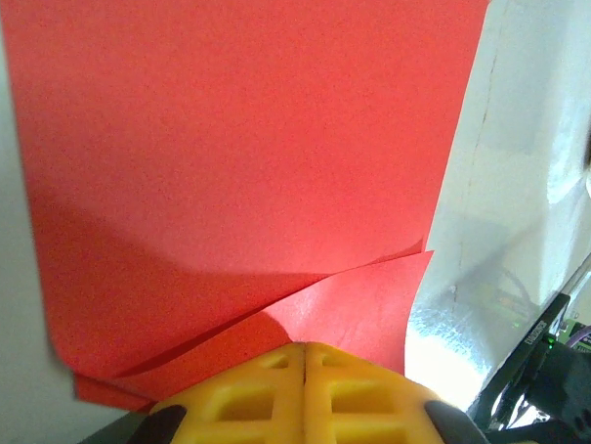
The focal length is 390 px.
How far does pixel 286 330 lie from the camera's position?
8.7 cm

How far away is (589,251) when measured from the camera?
464 millimetres

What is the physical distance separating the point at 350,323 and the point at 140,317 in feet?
0.196

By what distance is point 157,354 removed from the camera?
0.066 metres

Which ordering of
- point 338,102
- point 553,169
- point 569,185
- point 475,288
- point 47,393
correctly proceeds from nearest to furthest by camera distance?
point 47,393
point 338,102
point 475,288
point 553,169
point 569,185

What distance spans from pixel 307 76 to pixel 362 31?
0.054 feet

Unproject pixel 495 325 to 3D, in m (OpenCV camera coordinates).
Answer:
(0.126, 0.065, 0.239)

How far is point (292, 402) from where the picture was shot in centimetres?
6.5

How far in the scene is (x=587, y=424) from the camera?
0.287 meters

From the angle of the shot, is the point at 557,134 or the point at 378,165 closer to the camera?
the point at 378,165

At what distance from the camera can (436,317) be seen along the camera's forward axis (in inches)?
6.14

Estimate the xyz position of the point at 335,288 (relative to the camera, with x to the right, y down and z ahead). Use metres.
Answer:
(0.010, 0.016, 0.094)

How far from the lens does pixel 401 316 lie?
4.94 inches

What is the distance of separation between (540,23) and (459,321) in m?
0.126

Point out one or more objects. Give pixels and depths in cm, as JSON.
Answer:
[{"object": "red paper", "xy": [240, 161], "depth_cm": 6.5}]

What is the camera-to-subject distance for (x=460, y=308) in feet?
0.577

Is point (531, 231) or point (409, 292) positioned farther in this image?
point (531, 231)

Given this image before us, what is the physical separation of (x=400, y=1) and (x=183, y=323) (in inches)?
2.99
